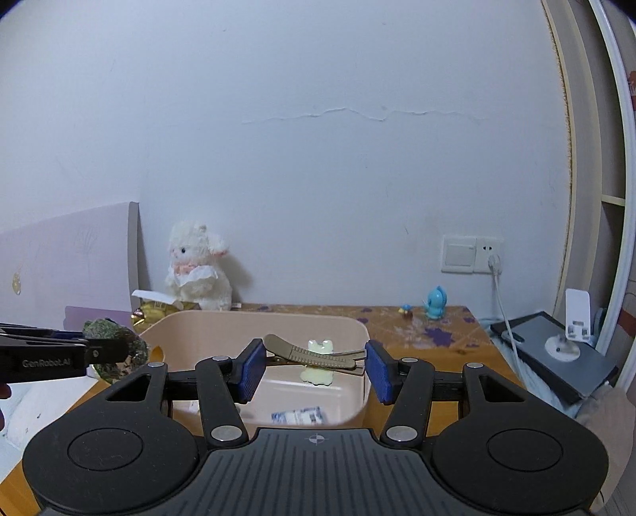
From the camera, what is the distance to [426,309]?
0.67m

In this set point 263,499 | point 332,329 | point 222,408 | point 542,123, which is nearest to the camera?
point 263,499

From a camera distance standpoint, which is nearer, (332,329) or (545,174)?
(332,329)

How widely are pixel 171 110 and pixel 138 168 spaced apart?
0.18 meters

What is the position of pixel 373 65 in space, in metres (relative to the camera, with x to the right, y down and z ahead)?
(0.129, -0.478, 0.530)

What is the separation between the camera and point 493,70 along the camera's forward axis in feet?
1.59

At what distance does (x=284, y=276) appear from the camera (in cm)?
71.8

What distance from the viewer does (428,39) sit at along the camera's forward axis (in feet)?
1.59

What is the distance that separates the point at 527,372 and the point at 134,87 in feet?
3.94

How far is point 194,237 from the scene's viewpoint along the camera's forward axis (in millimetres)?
611

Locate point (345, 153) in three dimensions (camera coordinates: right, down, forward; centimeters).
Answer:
(6.4, -27.3, 60.9)

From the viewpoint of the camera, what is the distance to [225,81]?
1.873ft

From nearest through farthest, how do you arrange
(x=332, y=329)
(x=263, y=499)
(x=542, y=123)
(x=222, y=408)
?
1. (x=263, y=499)
2. (x=222, y=408)
3. (x=332, y=329)
4. (x=542, y=123)

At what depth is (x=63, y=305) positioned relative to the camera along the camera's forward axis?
72.1 centimetres

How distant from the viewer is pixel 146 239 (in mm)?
724

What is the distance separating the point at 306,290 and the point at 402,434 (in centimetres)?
66.8

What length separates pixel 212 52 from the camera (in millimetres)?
545

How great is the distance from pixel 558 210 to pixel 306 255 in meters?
0.69

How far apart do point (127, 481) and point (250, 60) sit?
763 mm

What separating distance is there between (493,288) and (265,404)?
0.61 m

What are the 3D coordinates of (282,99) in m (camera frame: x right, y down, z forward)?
(-0.075, -0.403, 0.579)

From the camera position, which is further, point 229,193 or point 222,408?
point 229,193
